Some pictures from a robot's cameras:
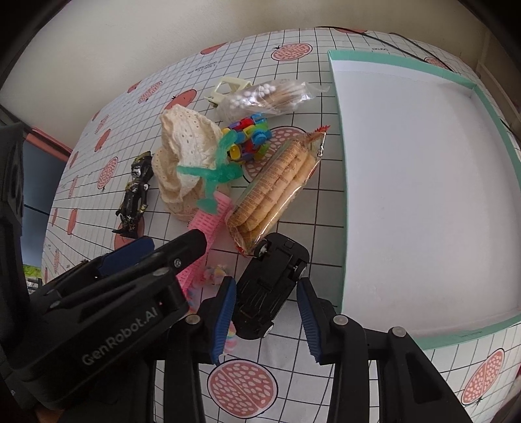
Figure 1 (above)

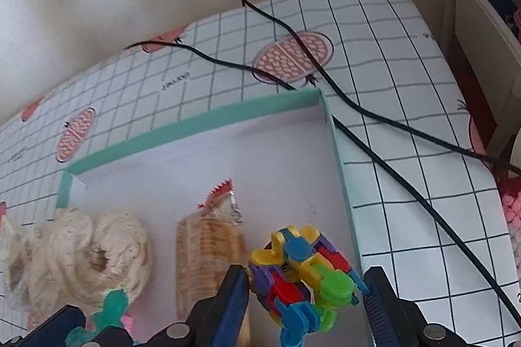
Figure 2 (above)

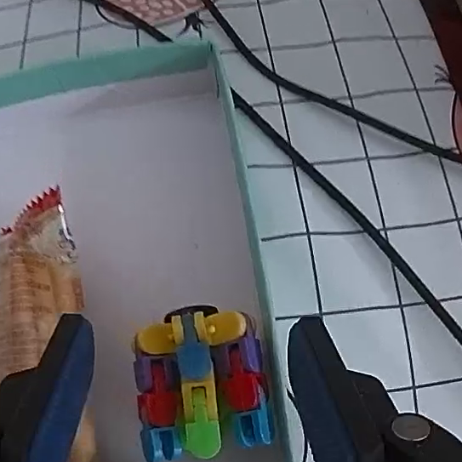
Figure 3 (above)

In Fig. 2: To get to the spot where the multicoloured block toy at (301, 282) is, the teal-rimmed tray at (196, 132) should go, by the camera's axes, 7.3 centimetres to the right, 7.4 centimetres down and 9.7 centimetres back.
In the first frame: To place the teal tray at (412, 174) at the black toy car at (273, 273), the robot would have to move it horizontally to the left in the image.
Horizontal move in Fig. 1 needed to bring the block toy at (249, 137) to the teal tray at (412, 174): right.
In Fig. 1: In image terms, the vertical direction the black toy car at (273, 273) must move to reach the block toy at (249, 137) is up.
